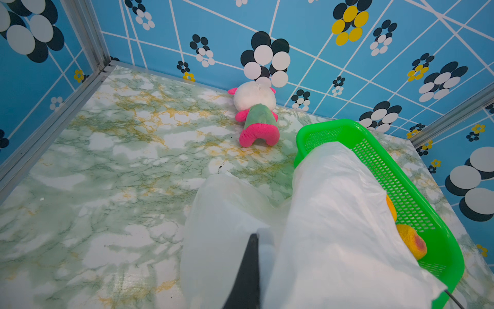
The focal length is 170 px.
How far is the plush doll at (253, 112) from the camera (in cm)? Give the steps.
True size ≈ 16.1 cm
Opposite edges: (250, 81), (256, 139)
Size in the image = sqrt((256 - 250)^2 + (139 - 81)^2) = 58 px
Depth = focal length * true size / size in the image = 170 * 16.1 / 58 = 47.2 cm
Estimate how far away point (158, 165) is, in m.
0.364
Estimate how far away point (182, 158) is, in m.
0.390
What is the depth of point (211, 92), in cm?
53.6
